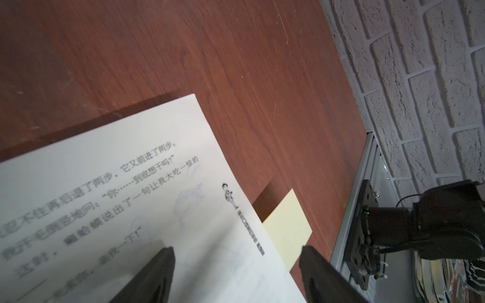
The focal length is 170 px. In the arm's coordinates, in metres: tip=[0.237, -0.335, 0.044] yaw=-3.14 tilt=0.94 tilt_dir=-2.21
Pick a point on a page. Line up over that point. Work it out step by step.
Page: pixel (132, 188)
Where the gripper would land: (208, 238)
Offset right in the image ≈ -0.051 m
Offset up in the image ≈ 0.032 m
Image right, in the arm's axes = (cos(yaw), sin(yaw)) = (cos(-3.14), sin(-3.14)) = (-1.000, -0.002)
Image up, in the arm's axes = (-sin(yaw), cos(yaw)) = (0.002, -1.000)
Move = offset right · image right + offset up · image up = -0.051 · (-1.000, -0.002) + 0.032 · (0.002, -1.000) = (0.051, -0.032) m
Target = tip + move = (0.237, -0.335) + (0.051, -0.032) = (0.288, -0.367) m
Distance to move = √(0.051² + (-0.032)²) = 0.060 m
Lined up before moving (within 0.02 m)? 0.060 ≥ 0.02, so no
